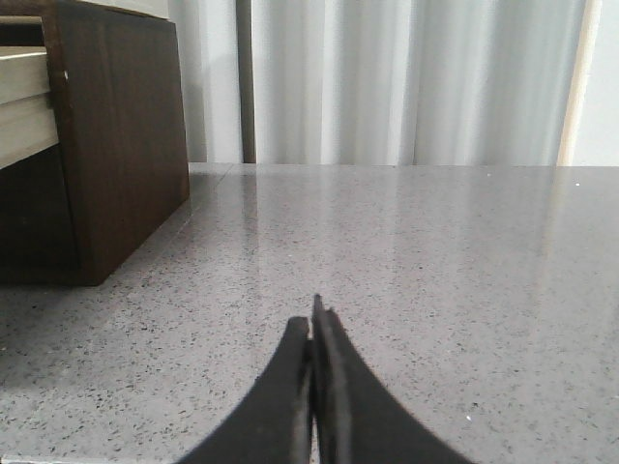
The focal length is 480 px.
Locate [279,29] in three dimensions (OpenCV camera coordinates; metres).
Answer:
(-0.041, -0.288, 0.720)

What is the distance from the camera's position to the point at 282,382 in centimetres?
8.2

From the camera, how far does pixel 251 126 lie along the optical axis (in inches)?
31.00

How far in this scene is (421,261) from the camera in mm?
430

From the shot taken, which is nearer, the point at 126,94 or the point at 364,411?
the point at 364,411

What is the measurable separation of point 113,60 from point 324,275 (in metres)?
0.245

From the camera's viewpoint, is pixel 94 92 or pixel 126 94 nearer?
pixel 94 92

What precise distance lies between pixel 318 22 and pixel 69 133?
0.477 metres

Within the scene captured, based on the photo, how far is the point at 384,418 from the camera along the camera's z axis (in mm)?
71

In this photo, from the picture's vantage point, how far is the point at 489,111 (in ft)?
2.497

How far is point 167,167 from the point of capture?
52.2 cm

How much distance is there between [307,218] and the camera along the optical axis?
536mm

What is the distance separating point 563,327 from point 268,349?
7.92 inches

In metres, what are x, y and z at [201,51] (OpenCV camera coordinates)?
(-0.162, -0.262, 0.740)

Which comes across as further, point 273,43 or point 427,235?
point 273,43

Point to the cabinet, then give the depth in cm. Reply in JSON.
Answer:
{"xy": [115, 134], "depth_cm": 39.6}

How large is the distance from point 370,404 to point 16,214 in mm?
360

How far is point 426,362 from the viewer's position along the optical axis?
28.8 centimetres
